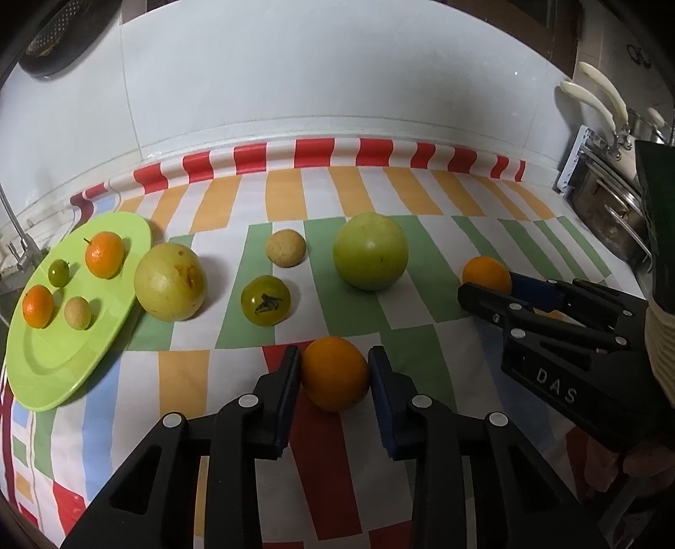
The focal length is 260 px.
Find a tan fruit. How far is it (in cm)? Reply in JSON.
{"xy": [287, 246], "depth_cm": 17.3}
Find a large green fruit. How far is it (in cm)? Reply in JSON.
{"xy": [371, 245], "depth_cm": 15.1}
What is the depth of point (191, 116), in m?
0.225
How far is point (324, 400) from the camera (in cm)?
10.5
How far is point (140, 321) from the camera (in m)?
0.146
